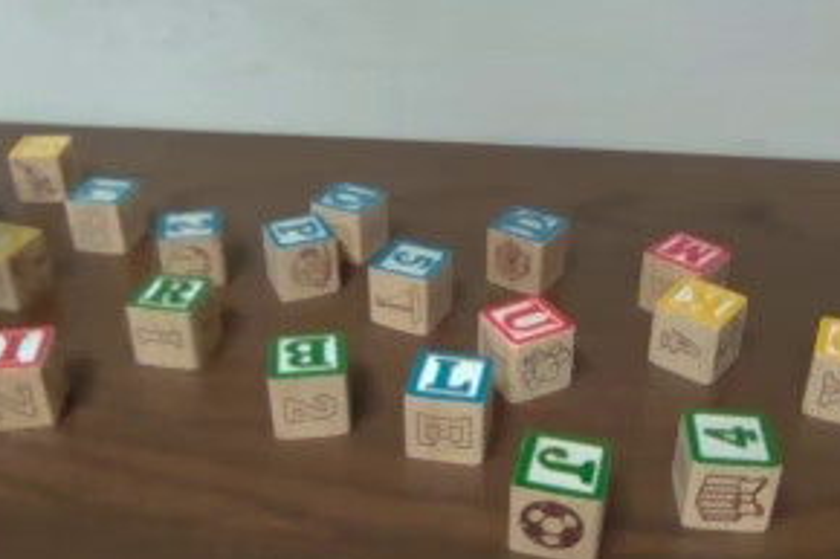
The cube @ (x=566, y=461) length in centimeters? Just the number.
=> 4.1
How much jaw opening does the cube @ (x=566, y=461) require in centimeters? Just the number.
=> 2.9
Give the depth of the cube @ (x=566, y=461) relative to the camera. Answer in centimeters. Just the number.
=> 31.7
